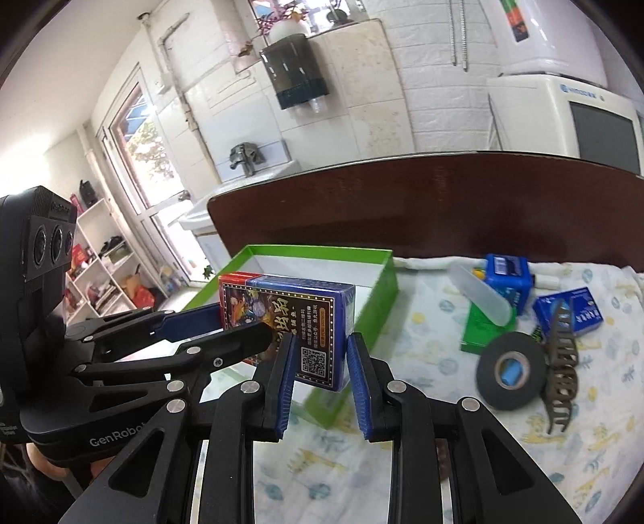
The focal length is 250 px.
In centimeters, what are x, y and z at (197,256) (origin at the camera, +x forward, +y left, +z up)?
(211.7, 115.5, 17.1)

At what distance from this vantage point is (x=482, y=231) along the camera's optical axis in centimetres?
26.4

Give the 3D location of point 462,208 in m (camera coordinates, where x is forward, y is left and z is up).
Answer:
(0.261, -0.174, 0.082)

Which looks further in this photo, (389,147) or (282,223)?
(389,147)

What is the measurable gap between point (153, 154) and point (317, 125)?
4.764 feet

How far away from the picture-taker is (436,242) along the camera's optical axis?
30.7 cm

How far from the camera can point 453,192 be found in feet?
0.837

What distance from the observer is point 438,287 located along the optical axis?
30.7 cm

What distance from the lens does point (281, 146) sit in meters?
0.840

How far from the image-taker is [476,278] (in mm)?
241

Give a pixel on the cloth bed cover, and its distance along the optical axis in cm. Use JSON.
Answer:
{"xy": [443, 323], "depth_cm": 26.3}

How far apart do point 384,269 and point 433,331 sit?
0.092 m

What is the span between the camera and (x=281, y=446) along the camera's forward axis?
20.5cm

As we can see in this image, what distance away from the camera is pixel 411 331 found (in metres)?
0.270

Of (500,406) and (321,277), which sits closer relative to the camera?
(500,406)

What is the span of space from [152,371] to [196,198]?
4.446ft

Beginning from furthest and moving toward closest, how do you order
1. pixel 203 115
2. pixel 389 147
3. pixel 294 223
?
pixel 203 115, pixel 389 147, pixel 294 223

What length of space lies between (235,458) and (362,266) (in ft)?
0.975
